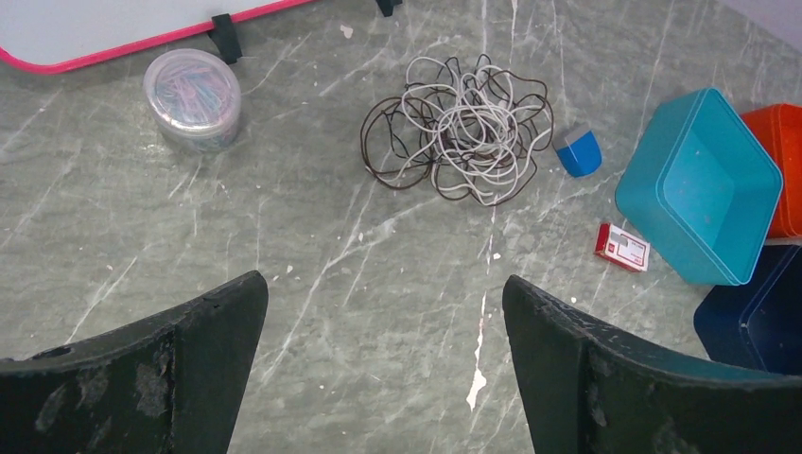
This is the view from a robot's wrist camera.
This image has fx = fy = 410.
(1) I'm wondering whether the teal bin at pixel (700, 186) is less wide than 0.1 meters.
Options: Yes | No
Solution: No
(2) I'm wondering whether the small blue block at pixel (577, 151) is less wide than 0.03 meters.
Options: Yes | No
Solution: No
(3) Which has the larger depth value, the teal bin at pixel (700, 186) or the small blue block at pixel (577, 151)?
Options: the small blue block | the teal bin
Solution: the teal bin
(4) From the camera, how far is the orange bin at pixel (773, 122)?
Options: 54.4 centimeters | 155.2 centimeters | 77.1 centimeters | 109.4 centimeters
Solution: 54.4 centimeters
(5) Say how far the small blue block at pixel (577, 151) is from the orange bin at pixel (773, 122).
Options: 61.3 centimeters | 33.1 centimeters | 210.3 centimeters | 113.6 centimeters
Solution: 33.1 centimeters
